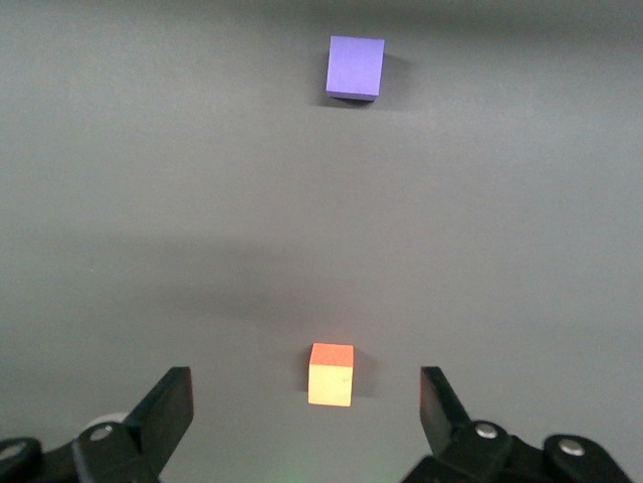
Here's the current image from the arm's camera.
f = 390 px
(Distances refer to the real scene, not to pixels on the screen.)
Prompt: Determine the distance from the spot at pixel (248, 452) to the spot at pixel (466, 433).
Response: 25.3 in.

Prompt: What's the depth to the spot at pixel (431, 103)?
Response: 19.7 in.

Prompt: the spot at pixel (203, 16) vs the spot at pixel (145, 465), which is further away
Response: The spot at pixel (203, 16).

